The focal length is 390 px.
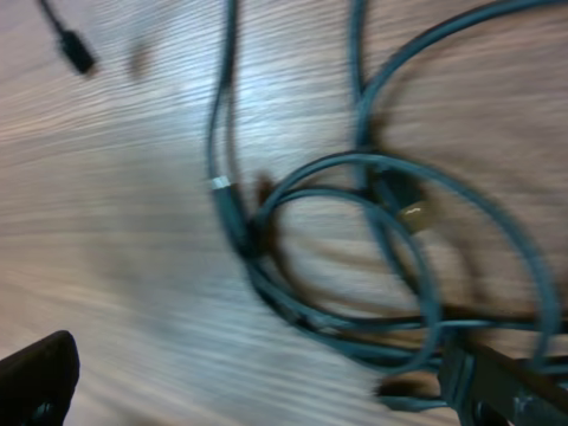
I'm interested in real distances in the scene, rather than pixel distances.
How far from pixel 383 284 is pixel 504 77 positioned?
4.16 inches

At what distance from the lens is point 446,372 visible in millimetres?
99

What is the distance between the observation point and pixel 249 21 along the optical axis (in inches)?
7.78

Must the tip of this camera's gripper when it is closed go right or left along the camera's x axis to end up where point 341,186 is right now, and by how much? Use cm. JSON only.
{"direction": "right", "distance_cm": 3.4}

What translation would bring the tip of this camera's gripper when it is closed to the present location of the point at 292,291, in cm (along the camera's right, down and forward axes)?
(1.0, 1.1, 12.9)

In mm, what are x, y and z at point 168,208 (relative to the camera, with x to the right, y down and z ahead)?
(-78, -3, 255)

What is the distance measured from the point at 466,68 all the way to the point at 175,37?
0.517ft

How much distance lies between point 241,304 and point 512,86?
0.18m

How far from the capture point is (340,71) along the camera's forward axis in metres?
0.18

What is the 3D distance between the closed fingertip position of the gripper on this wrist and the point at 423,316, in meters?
0.12

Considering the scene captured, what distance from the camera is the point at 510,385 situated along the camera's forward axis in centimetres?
7.4

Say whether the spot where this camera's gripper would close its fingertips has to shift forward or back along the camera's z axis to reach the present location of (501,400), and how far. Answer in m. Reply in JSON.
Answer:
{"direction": "back", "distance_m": 0.018}

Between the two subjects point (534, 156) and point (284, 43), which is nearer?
point (534, 156)

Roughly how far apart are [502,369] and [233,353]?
20.7 centimetres

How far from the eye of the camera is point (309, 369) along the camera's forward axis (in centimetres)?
23.2

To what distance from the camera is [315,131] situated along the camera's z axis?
195mm

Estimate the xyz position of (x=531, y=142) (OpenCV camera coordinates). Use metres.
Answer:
(0.097, -0.028, 0.154)

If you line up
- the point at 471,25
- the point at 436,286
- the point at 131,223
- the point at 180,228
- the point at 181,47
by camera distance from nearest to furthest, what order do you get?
the point at 471,25, the point at 436,286, the point at 181,47, the point at 180,228, the point at 131,223

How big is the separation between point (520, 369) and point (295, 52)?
6.43 inches

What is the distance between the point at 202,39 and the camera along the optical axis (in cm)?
21.3

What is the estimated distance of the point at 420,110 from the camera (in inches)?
6.69

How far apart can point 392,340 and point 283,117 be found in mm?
130

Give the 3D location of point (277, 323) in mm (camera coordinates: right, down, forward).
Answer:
(-4, 68, 235)

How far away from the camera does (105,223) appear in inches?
11.43

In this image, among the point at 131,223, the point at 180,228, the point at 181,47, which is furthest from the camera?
the point at 131,223

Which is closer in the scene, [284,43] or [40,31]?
[284,43]

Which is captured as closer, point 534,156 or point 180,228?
point 534,156
